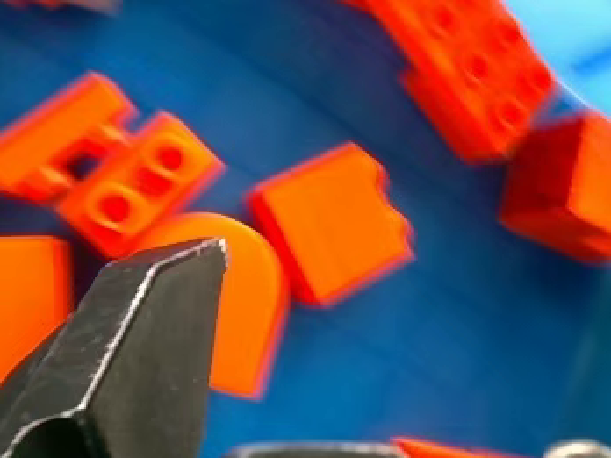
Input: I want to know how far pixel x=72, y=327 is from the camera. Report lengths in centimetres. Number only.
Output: 7.2
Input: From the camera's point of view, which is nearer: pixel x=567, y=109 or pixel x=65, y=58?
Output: pixel x=65, y=58
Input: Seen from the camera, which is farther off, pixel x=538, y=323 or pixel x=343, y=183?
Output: pixel x=538, y=323
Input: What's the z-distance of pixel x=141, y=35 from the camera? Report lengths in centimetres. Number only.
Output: 17.2
